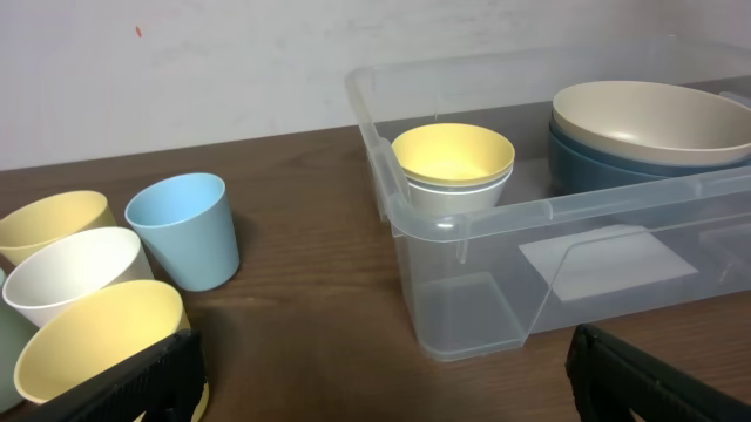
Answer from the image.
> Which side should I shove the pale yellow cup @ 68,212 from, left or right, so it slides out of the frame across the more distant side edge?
left
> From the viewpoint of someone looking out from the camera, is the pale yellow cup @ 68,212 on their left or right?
left
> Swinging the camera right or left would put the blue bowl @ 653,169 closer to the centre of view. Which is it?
right
